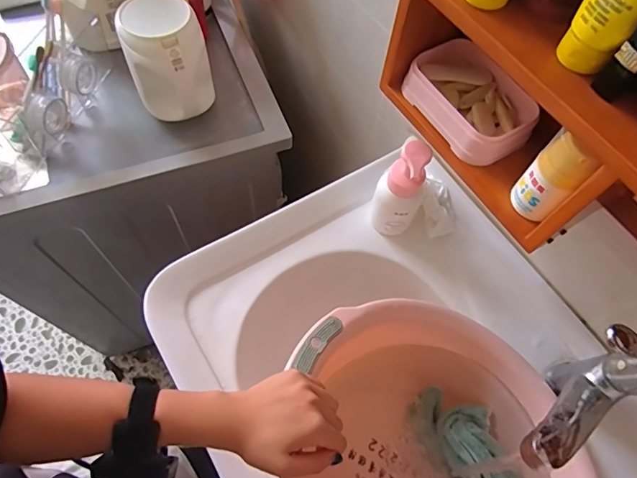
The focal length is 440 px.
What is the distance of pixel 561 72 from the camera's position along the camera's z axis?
13.18 inches

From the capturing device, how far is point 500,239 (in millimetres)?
626

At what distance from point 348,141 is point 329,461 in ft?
2.129

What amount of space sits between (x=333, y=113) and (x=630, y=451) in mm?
727

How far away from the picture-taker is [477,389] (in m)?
0.586

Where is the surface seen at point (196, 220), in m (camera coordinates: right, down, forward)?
(-0.244, -0.037, 0.874)

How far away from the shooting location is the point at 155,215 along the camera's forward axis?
32.48 inches

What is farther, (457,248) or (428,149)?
(457,248)

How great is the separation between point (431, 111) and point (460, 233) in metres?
0.239

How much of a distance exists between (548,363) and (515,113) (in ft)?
1.061

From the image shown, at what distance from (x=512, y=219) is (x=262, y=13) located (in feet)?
2.386

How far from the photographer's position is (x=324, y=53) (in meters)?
0.837

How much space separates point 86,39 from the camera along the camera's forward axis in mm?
766

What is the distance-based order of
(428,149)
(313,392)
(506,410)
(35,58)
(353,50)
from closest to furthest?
(313,392) → (428,149) → (506,410) → (35,58) → (353,50)

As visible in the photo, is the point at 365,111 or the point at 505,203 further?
the point at 365,111

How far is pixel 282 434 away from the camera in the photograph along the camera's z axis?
0.370m

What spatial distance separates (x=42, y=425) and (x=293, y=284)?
0.355m

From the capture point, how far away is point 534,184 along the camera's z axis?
394mm

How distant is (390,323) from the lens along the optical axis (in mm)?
537

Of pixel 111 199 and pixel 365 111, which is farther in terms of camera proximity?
pixel 365 111

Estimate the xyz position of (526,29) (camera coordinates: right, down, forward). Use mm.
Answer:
(164, -165, 353)

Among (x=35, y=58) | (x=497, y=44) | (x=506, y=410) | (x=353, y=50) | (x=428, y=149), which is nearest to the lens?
(x=497, y=44)

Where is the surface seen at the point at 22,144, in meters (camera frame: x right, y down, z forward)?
(-0.477, -0.153, 0.700)
